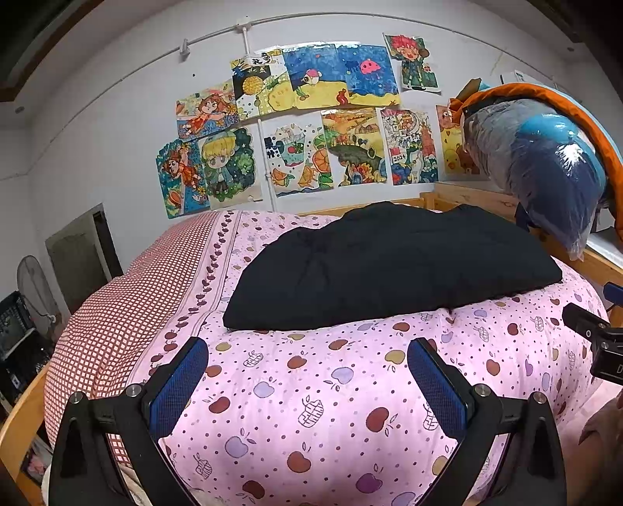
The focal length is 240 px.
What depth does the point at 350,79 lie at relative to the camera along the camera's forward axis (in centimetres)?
81.1

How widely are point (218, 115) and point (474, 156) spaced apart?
3.430 ft

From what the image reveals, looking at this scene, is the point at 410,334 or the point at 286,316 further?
the point at 286,316

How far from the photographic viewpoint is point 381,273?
27.6cm

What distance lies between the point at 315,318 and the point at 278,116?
37.46 inches

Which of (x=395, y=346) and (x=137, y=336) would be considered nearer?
(x=395, y=346)

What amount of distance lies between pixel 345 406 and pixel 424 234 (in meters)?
0.256

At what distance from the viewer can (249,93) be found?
823 mm

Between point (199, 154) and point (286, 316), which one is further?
point (199, 154)

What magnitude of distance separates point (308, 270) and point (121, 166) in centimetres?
129.4

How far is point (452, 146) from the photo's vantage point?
925mm

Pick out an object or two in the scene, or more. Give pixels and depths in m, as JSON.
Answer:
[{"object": "pink apple-print quilt", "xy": [312, 389], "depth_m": 0.183}, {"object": "black garment", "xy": [389, 269], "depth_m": 0.275}]

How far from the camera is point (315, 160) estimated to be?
3.162 feet

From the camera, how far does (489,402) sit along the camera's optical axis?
0.170ft

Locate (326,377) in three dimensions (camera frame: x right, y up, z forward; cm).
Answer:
(1.6, -9.2, 19.3)

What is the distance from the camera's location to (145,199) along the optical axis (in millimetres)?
993

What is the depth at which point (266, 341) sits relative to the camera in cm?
26.3

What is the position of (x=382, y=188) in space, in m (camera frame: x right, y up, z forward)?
(0.340, 0.375, 1.014)
